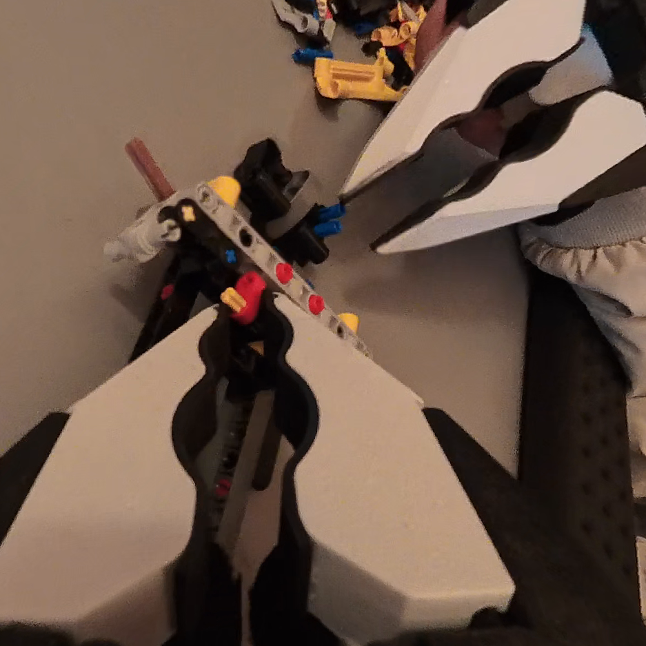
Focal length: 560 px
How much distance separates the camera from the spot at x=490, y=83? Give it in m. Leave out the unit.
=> 0.197
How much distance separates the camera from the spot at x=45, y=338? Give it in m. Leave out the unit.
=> 0.136
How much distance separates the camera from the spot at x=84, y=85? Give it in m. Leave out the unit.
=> 0.171
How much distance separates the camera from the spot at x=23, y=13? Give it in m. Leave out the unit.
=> 0.163
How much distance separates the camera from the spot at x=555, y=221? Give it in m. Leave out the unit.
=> 0.246
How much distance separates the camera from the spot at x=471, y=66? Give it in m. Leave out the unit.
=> 0.195
